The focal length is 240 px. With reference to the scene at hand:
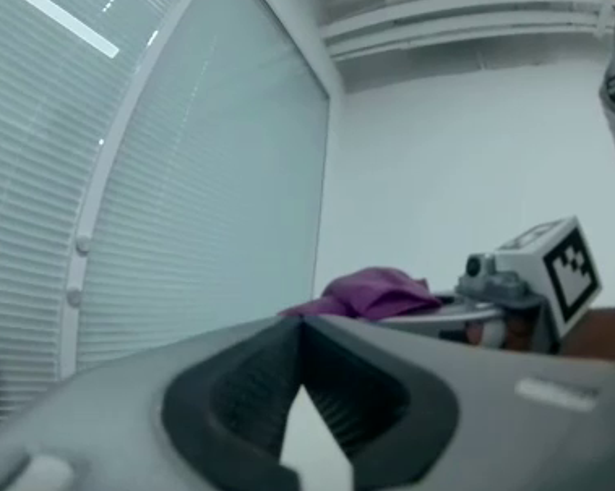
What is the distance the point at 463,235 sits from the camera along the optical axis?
115.1 cm

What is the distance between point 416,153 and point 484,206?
0.496 metres

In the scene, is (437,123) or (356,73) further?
(356,73)

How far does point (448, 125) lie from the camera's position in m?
1.299

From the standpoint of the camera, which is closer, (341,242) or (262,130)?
(262,130)

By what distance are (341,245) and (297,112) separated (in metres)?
0.770

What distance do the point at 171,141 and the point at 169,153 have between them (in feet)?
0.110

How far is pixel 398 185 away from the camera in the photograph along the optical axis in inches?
52.38

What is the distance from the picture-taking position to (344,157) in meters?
1.506

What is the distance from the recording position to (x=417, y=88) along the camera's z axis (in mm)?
1447

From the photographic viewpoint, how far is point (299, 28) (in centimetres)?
108.1

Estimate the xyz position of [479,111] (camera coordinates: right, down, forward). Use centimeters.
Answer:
(112.2, -80.4, 123.6)

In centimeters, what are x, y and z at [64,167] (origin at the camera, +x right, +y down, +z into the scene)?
(-49.4, -13.5, 34.5)

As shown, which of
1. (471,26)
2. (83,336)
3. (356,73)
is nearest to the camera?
(83,336)

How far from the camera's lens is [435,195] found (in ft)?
4.076

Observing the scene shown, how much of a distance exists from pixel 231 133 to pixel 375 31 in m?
1.428

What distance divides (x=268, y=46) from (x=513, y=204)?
4.863ft

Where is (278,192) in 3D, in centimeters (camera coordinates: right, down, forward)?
(-12.8, -23.4, 104.8)

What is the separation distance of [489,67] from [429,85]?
0.526 m

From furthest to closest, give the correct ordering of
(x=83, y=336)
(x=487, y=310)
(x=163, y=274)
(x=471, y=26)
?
(x=471, y=26)
(x=163, y=274)
(x=83, y=336)
(x=487, y=310)

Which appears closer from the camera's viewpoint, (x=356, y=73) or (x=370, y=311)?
(x=370, y=311)

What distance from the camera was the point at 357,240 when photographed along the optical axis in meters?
1.351

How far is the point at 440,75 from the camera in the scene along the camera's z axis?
141.2 cm
